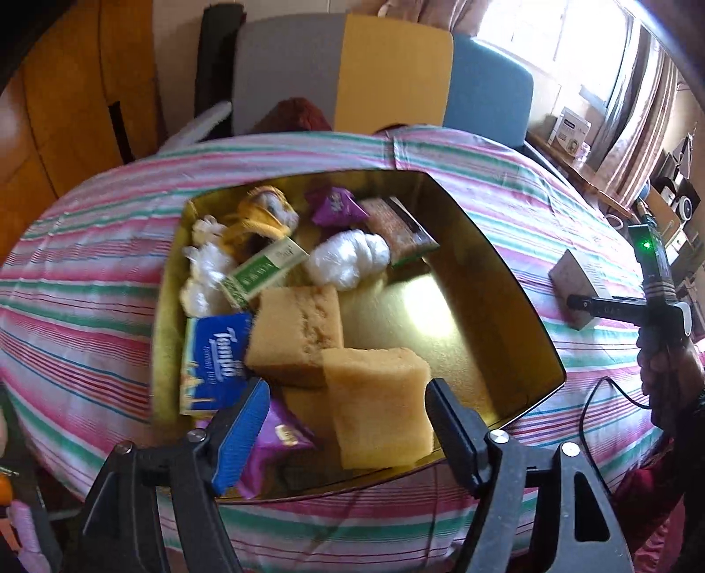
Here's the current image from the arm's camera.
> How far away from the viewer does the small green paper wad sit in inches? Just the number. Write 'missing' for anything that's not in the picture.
missing
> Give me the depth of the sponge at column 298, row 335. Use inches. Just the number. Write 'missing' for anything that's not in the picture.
6.8
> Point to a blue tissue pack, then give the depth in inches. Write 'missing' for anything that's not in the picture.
column 214, row 366, 6.3 inches
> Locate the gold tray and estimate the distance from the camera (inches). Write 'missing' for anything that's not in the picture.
column 498, row 282, 8.4 inches
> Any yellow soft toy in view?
Yep.
